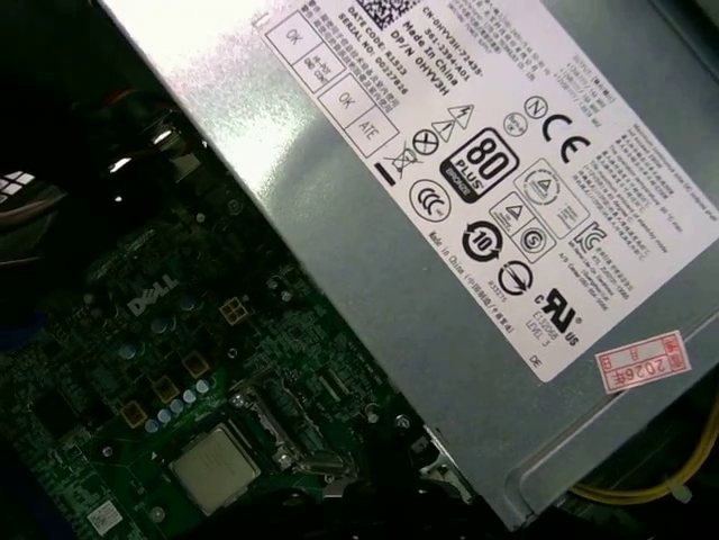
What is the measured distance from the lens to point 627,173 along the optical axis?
0.076 metres

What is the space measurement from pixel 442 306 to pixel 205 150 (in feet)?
0.533

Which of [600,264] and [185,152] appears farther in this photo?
[185,152]

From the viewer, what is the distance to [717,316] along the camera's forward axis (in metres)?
0.075

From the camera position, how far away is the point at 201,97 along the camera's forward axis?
0.077 m

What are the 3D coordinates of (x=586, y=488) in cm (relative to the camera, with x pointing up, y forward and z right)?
(-8.0, 16.6, 8.7)

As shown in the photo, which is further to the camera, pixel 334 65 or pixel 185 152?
pixel 185 152

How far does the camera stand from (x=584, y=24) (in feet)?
0.255

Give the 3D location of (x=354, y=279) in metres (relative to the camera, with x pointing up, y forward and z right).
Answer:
(-0.001, 0.075, -0.001)

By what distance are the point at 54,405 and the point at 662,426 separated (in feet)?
0.981

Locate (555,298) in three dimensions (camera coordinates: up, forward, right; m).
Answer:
(-0.004, 0.075, 0.033)

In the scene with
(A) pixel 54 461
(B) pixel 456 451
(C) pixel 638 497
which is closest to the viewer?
(B) pixel 456 451

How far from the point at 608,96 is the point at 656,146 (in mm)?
12

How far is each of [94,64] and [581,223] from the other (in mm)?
142

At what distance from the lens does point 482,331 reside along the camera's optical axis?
2.94 inches

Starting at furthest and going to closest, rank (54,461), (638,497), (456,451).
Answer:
(54,461) → (638,497) → (456,451)

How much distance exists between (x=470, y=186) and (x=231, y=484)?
18.8 cm

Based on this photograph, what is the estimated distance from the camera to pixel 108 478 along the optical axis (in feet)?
0.689

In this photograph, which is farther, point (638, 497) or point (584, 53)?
point (638, 497)

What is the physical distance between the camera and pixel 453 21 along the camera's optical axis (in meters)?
0.077

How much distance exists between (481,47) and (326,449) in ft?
0.610

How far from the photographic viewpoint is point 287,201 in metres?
0.076

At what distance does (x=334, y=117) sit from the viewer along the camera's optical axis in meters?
0.077
